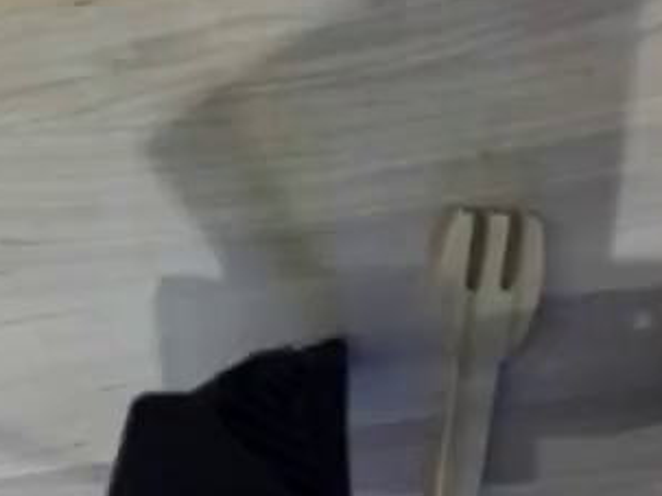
Report the depth value at the spot at pixel x=483, y=81. Tell me briefly. Roughly 179 millimetres from the viewpoint.
Tell me how far into the scene the wooden fork near x=475, y=374 sits, measured from the camera. Tell me briefly. Its depth is about 204 millimetres.
Which object has the greater depth, the spot at pixel x=68, y=488 or the spot at pixel x=175, y=121? Tell me briefly. The spot at pixel x=68, y=488, by depth.
